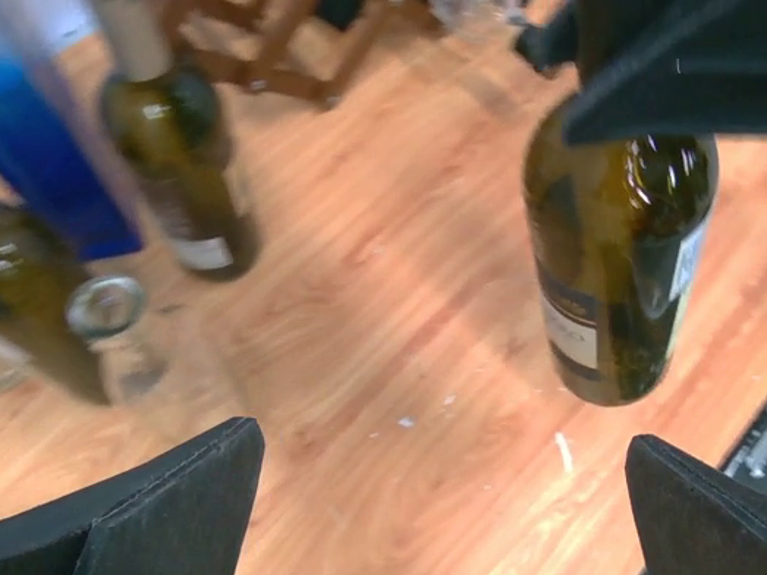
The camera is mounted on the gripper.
If the wrist camera were rolled a half turn about its viewing axis before the shot, which side of the wine bottle at x=162, y=116 would the dark bottle at x=621, y=194 appear on, right or left? Answer: Left
When listing objects in order starting from the image's right edge, does the wine bottle at x=162, y=116 come after or before the gripper? Answer: After
With depth measured from the camera, does `depth(the wine bottle at x=162, y=116) > depth(the dark bottle at x=621, y=194)` hold? Answer: Yes
A rope from the camera is just long enough to reach the wine bottle at x=162, y=116. Would it reach the dark bottle at x=621, y=194 too? Answer: Yes
